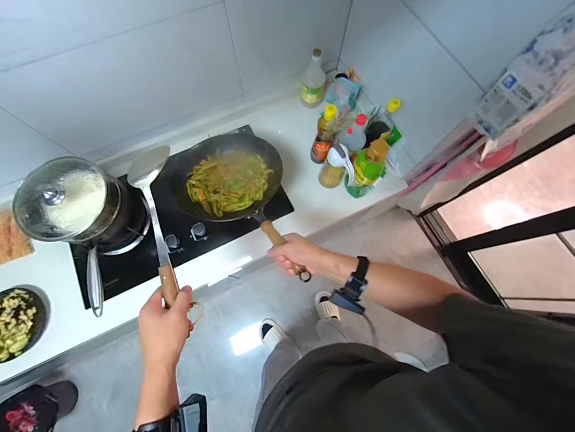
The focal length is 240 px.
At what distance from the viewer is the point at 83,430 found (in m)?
1.524

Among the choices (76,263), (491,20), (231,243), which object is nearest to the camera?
(491,20)

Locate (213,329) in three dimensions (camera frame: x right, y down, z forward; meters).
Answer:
(-0.486, 0.742, 1.580)

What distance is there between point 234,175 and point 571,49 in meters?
0.741

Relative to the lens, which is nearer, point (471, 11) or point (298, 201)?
point (471, 11)

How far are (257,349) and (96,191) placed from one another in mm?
1327

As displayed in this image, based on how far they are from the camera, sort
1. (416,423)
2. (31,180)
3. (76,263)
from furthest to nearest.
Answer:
1. (76,263)
2. (31,180)
3. (416,423)

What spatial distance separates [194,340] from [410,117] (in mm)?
1658

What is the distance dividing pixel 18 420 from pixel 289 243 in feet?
6.253

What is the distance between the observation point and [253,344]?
1.572m

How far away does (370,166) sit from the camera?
2.297ft

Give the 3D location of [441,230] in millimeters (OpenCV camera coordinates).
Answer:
(1167, 112, 1833)

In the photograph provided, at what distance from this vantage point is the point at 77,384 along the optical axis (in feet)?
5.028

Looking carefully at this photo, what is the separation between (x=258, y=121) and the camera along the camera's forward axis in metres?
1.002

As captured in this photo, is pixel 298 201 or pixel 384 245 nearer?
pixel 298 201

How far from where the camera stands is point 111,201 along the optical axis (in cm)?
68.3

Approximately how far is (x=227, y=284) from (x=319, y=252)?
1.284m

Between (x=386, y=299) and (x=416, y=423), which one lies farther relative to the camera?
(x=386, y=299)

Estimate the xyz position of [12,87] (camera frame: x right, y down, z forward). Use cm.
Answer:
(-69.9, -32.6, 61.6)

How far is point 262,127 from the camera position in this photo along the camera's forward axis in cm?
102.0

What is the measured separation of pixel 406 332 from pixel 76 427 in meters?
2.077

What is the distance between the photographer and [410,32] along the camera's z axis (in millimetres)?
648

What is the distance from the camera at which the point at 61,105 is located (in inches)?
28.34
